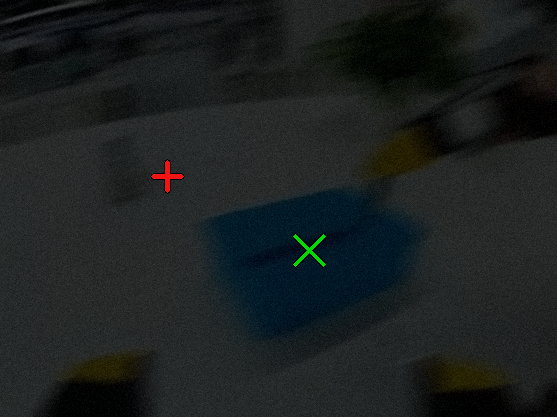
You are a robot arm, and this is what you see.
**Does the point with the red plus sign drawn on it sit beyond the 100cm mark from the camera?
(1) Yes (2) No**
(2)

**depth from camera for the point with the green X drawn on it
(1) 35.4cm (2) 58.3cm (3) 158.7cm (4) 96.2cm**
(1)

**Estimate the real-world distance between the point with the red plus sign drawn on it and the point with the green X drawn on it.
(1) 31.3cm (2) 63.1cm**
(1)

